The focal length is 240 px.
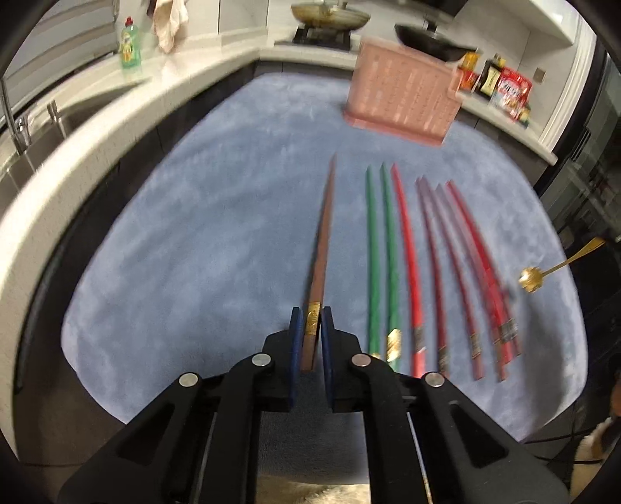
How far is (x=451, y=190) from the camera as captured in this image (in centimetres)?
27.3

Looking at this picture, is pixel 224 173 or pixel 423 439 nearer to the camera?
pixel 423 439

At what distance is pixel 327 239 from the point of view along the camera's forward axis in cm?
19.4

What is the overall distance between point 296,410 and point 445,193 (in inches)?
11.26

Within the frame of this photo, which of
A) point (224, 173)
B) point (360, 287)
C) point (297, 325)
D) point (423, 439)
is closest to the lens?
point (423, 439)

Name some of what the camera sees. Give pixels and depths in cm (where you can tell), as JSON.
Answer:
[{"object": "gold spoon", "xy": [533, 278]}, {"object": "pink perforated utensil holder", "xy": [402, 95], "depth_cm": 28.1}, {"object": "brown chopstick", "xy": [322, 248], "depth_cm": 18.5}]

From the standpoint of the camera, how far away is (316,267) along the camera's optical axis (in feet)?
0.570

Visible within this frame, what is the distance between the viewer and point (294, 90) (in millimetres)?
395

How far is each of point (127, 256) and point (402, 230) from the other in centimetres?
25.0

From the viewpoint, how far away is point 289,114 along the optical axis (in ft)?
1.051

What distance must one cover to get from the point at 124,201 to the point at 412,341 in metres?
0.354

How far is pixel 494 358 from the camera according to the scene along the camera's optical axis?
15.1 centimetres

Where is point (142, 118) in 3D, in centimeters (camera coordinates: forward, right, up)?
(21.9, -22.3, 17.6)

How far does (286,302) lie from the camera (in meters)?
0.160

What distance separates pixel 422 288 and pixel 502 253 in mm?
151

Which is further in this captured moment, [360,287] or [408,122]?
[408,122]

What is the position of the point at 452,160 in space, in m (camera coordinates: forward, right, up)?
(0.330, 0.238, 0.154)

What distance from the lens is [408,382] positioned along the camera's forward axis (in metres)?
0.070
